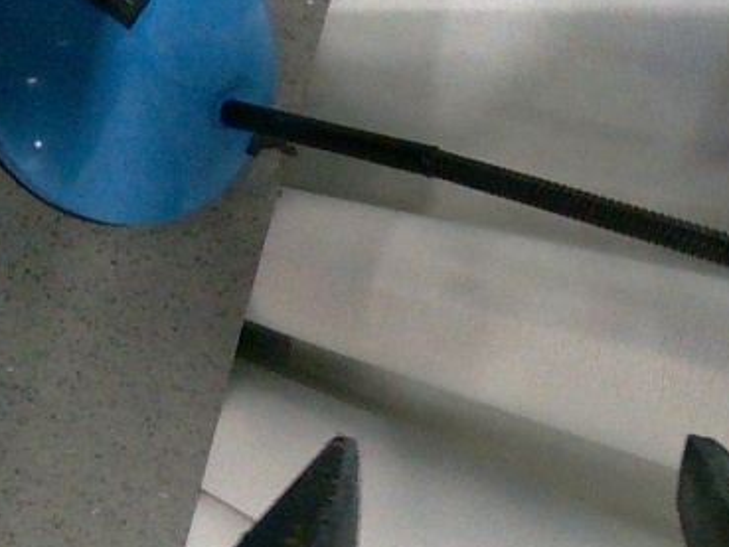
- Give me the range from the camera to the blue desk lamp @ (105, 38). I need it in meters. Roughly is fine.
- Roughly 0.30 meters
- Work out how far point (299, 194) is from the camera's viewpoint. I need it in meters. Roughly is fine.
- Roughly 0.42 meters
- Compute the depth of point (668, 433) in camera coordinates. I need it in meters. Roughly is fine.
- Roughly 0.27 meters
